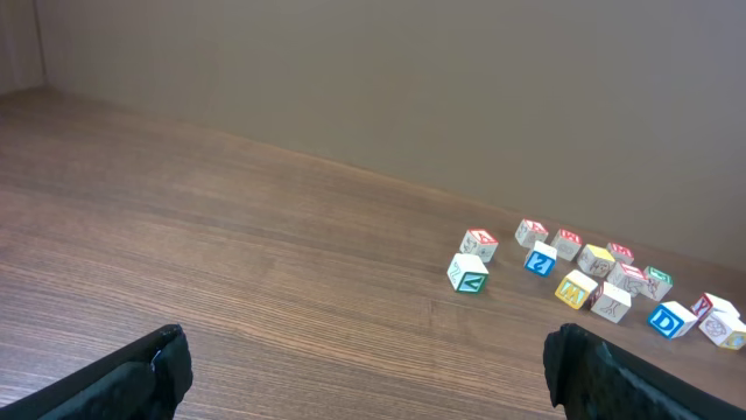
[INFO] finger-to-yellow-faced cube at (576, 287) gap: 41.1 cm
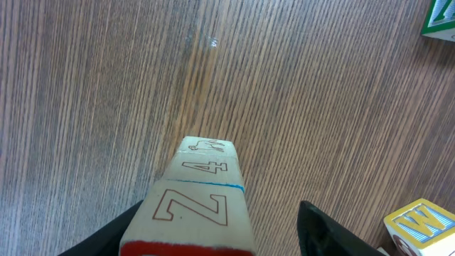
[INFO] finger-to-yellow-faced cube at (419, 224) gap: 12.6 cm
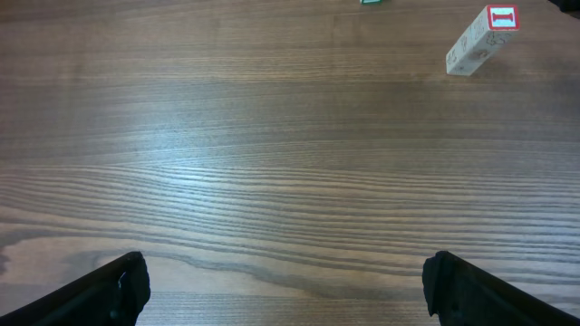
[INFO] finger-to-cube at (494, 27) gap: 32.9 cm
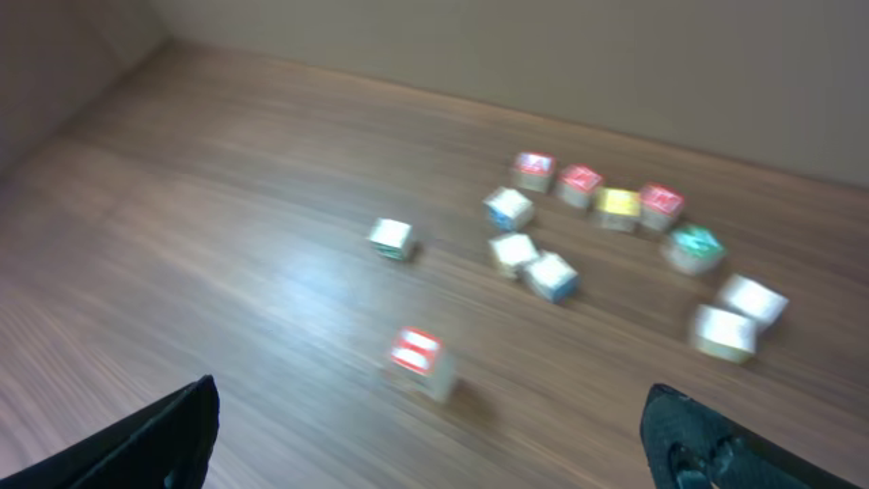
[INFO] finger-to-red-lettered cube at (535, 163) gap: 43.4 cm
